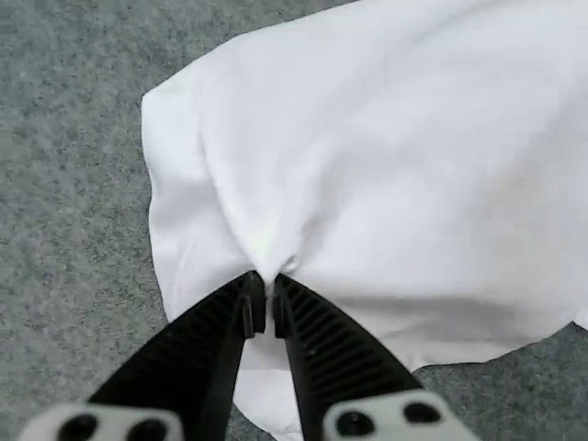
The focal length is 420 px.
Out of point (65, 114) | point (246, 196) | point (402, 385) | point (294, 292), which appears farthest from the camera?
point (65, 114)

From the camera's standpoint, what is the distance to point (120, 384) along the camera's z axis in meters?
0.08

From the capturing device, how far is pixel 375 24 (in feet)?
0.55

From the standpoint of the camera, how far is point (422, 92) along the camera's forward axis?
16.3 cm

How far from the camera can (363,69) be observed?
0.537 feet

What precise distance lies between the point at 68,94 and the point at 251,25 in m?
0.10

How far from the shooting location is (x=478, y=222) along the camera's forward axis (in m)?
0.17

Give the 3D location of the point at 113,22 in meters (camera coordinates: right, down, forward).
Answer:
(-0.086, -0.098, 0.214)

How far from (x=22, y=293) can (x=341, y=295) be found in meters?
0.18

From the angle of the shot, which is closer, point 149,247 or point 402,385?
point 402,385

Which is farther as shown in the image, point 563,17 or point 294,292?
point 563,17

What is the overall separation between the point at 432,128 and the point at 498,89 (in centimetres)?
3.2

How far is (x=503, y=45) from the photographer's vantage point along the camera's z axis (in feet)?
0.55

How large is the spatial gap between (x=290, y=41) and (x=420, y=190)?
7.9 cm

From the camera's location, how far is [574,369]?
234 mm

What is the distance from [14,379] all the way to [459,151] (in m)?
0.26

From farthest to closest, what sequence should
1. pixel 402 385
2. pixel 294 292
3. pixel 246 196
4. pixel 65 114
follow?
pixel 65 114 → pixel 246 196 → pixel 294 292 → pixel 402 385

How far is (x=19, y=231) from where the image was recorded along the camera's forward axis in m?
0.22

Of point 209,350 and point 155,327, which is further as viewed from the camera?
point 155,327

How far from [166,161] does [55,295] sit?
0.387ft

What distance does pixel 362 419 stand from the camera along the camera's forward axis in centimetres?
7.4

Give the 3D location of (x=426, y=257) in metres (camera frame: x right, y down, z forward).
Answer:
(0.057, 0.017, 0.166)

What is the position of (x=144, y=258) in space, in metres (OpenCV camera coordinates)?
(-0.075, 0.023, 0.225)
